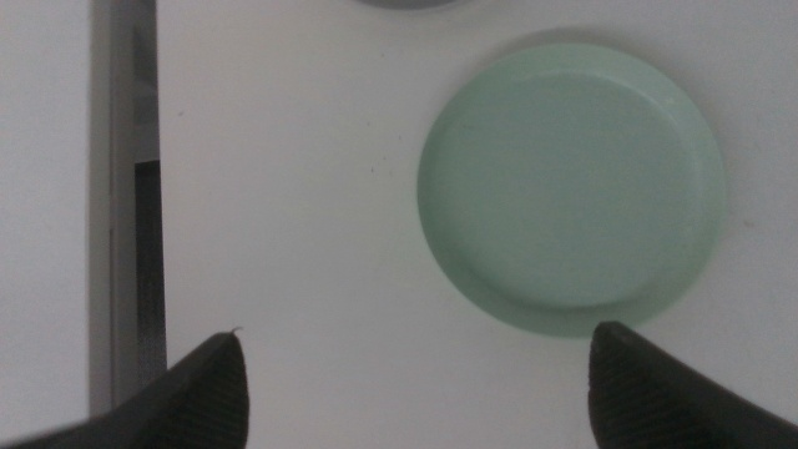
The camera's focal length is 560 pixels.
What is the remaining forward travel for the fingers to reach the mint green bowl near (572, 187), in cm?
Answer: Approximately 25.4 cm.
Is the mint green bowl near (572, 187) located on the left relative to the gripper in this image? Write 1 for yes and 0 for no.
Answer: 0
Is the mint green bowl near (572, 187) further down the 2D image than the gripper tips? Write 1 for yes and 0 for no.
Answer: 0.
